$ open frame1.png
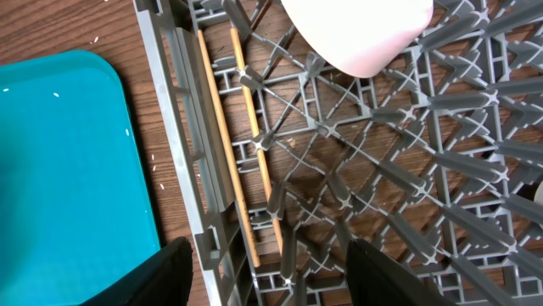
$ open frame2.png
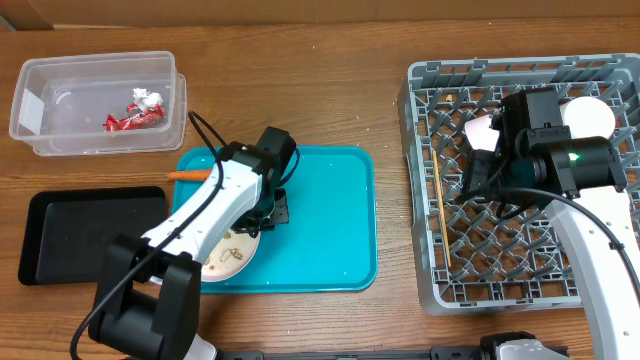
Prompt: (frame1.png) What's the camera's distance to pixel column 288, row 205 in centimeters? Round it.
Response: Around 29cm.

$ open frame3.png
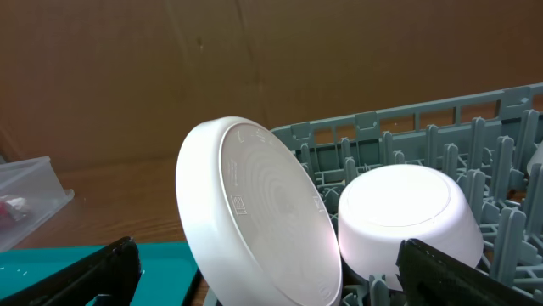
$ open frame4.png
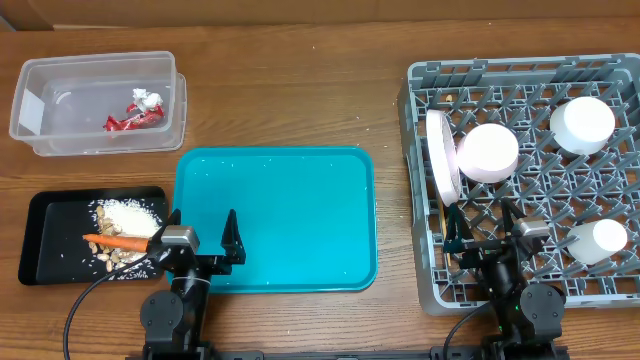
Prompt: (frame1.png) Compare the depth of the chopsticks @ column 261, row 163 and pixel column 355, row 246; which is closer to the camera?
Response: Pixel column 355, row 246.

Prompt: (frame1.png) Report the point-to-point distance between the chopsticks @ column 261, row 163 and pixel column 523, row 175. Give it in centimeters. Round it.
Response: Around 24cm.

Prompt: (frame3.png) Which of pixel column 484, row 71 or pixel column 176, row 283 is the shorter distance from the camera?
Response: Pixel column 176, row 283.

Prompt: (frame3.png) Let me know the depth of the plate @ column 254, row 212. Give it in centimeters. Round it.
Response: Around 17cm.

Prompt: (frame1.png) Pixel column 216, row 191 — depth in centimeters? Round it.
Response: Around 24cm.

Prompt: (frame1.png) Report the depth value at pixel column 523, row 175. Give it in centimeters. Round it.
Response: Around 25cm.

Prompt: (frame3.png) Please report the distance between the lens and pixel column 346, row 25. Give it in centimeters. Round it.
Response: Around 51cm.

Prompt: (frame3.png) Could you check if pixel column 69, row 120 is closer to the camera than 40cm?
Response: No.

